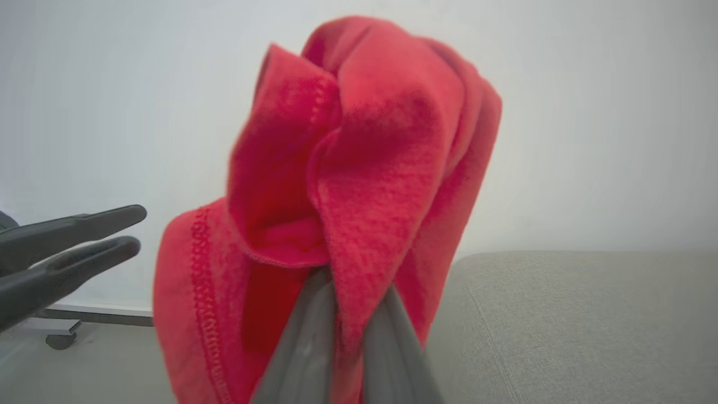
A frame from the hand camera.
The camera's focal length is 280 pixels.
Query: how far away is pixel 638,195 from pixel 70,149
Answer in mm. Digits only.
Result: 1216
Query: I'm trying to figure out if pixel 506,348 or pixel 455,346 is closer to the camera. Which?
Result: pixel 506,348
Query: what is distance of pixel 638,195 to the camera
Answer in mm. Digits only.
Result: 536
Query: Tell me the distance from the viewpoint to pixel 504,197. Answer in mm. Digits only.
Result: 564
